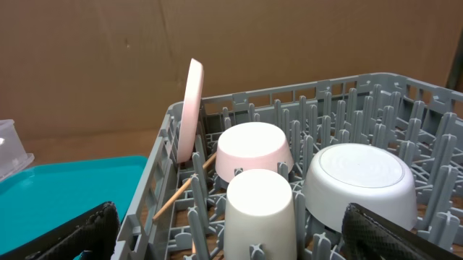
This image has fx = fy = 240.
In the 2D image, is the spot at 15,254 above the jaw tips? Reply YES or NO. NO.
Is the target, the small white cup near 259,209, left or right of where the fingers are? right
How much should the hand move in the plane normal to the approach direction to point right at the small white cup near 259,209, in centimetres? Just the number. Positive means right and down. [2.3, 6.5]
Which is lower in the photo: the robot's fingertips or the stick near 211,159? The robot's fingertips.
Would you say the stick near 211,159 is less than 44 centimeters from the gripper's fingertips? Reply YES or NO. YES.
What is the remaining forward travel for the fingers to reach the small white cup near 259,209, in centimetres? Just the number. 7.2
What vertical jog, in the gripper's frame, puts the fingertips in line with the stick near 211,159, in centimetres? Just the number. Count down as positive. 13.1
